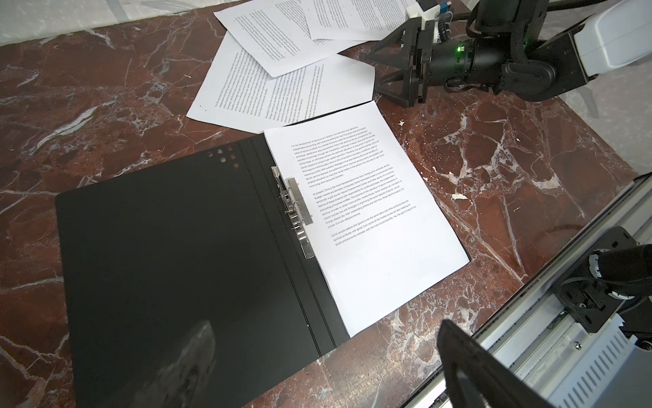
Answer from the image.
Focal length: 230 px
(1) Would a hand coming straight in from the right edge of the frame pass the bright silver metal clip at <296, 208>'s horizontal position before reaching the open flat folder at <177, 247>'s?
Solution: yes
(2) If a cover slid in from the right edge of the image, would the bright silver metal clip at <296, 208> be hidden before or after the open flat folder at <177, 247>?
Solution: before
